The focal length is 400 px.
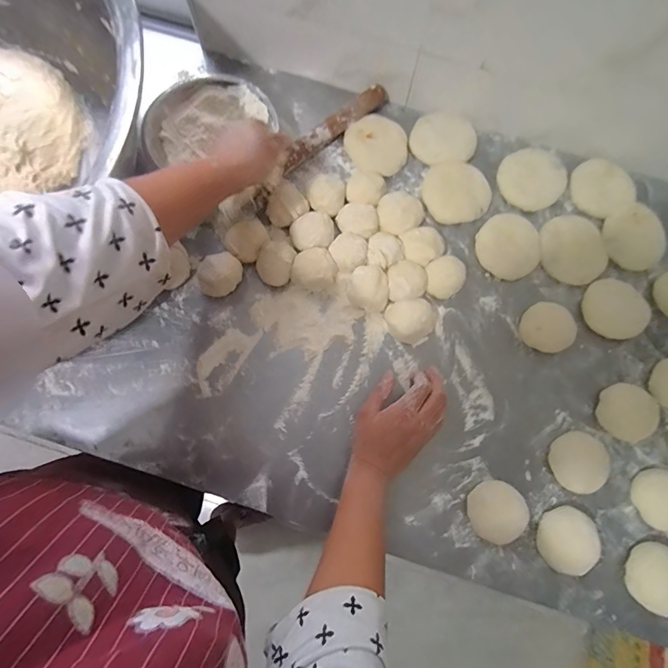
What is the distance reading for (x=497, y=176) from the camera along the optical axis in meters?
0.590

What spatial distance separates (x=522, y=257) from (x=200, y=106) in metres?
0.489

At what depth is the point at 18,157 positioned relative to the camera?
1.701 ft

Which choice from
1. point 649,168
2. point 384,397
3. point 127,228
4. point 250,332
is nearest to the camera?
point 127,228

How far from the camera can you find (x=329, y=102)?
609mm

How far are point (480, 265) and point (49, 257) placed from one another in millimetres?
486

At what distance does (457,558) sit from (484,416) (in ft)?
0.555

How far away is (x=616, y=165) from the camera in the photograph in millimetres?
584

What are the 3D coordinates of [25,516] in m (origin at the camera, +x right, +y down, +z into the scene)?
(-0.160, 0.095, 0.210)

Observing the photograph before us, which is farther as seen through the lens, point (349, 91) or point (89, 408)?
point (349, 91)

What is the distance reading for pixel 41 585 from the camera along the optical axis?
191 millimetres

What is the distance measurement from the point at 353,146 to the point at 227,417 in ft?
1.371

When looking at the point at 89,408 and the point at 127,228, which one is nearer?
the point at 127,228

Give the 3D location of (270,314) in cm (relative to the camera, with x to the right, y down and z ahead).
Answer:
(-8.3, -2.5, 53.5)

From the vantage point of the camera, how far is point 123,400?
0.504 m

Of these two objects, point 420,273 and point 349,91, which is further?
point 349,91

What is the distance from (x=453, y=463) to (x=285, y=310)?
28.7cm

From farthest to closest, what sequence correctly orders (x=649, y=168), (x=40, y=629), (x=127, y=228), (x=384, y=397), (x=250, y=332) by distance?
(x=649, y=168)
(x=250, y=332)
(x=384, y=397)
(x=127, y=228)
(x=40, y=629)

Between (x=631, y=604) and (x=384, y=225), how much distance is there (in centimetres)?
53.9

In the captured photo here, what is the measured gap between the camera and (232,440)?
500mm

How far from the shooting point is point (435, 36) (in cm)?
50.4

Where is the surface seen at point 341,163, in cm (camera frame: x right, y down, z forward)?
(1.1, -24.8, 58.9)

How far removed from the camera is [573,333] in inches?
20.30
